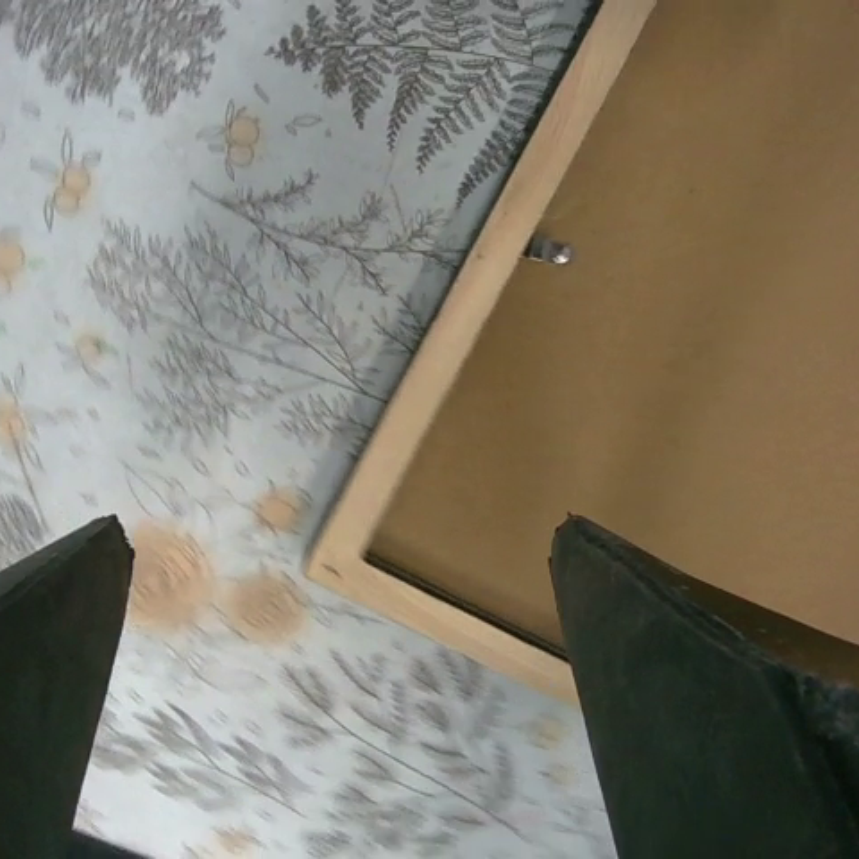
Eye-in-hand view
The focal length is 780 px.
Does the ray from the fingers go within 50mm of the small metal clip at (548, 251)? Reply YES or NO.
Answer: NO
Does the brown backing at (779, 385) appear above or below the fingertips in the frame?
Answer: In the frame, the brown backing at (779, 385) is above the fingertips.
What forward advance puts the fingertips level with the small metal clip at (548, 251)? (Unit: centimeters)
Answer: Estimated 14.0cm.
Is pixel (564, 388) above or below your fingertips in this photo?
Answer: In the photo, pixel (564, 388) is above the fingertips.
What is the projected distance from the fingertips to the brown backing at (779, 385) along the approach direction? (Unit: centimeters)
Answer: About 11.2cm along the axis.
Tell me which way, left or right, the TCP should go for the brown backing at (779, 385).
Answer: Should be right.
